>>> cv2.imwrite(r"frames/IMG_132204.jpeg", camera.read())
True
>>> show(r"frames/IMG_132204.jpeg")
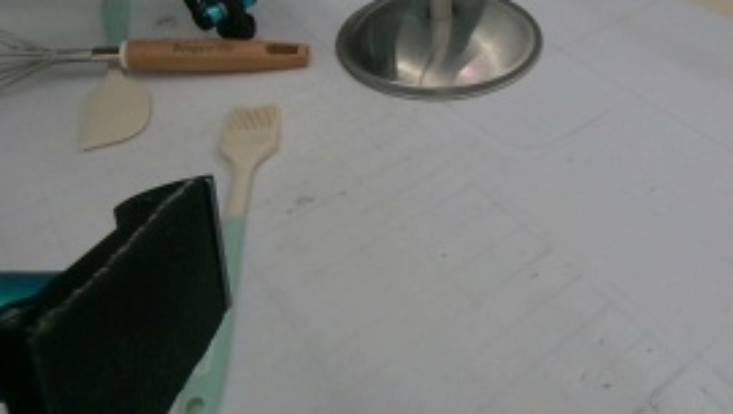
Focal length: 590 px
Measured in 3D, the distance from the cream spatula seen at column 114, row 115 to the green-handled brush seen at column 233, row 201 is 0.125 meters.
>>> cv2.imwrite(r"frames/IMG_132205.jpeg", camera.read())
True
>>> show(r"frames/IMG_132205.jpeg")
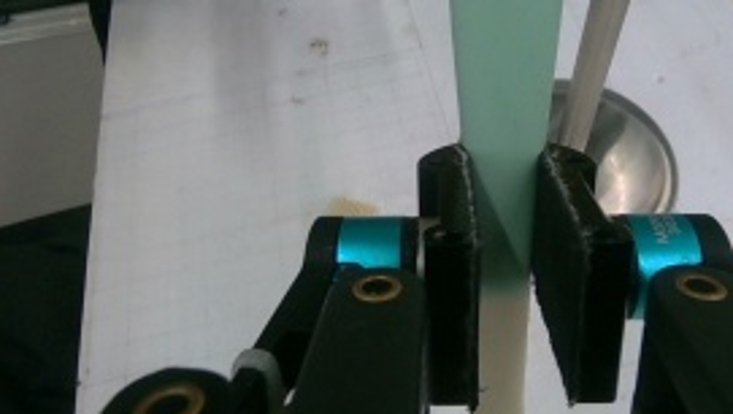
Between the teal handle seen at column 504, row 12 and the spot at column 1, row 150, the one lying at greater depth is the spot at column 1, row 150.
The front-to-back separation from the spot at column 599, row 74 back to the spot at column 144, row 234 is 0.114 meters.
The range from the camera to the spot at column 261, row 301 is 0.368 meters.
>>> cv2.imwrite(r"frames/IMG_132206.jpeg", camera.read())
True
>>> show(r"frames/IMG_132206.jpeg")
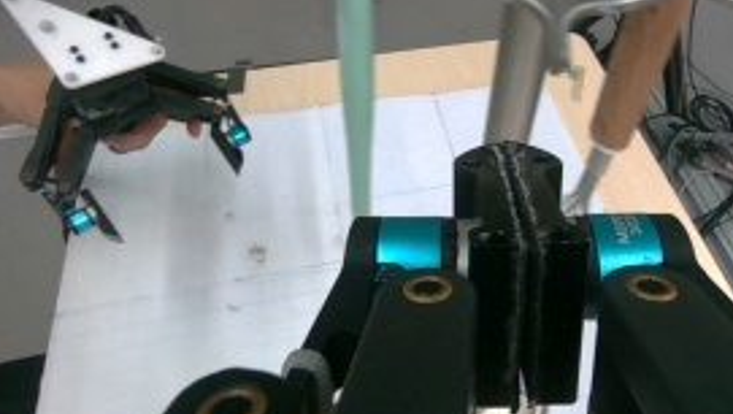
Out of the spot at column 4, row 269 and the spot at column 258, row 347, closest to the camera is the spot at column 258, row 347.
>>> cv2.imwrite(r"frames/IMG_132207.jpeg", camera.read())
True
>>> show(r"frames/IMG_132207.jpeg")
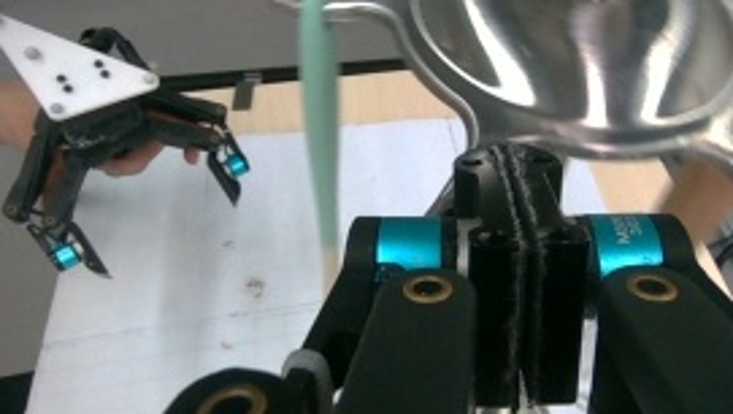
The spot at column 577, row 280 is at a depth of 0.081 meters.
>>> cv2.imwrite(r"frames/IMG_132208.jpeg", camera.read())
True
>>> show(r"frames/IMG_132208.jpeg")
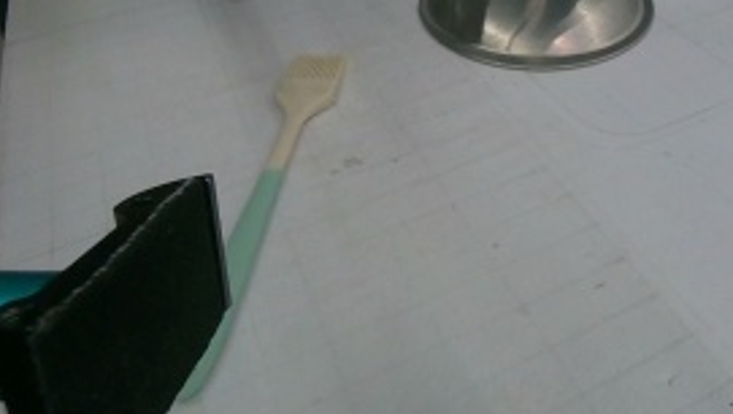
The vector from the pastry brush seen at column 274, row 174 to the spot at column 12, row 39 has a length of 0.241 meters.
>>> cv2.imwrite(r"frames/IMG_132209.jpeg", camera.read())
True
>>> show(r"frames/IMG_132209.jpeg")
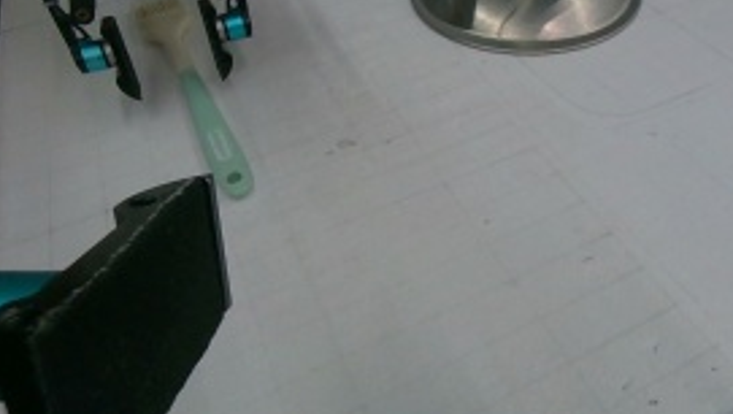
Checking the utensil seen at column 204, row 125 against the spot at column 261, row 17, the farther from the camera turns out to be the spot at column 261, row 17.
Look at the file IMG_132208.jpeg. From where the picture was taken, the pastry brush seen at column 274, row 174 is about 0.282 meters away.
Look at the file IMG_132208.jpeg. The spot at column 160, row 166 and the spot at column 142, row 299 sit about 0.242 meters from each other.
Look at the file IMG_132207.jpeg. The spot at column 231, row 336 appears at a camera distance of 0.506 meters.
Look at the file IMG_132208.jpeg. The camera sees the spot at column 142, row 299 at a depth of 0.073 meters.
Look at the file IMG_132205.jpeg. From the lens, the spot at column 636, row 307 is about 0.076 meters away.
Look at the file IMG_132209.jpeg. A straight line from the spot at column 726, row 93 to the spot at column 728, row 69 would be 0.022 meters long.
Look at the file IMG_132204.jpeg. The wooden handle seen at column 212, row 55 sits 0.397 meters from the camera.
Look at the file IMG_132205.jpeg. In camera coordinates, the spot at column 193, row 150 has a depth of 0.432 meters.
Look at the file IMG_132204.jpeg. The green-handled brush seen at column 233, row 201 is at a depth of 0.321 meters.
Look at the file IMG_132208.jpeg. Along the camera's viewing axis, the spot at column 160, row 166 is 0.301 meters out.
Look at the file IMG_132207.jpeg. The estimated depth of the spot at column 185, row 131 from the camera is 0.428 meters.
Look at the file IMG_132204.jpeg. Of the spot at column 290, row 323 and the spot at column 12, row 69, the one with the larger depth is the spot at column 12, row 69.
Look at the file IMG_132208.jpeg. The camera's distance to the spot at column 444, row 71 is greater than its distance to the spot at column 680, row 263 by 0.102 meters.
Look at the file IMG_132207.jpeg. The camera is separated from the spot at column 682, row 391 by 0.053 meters.
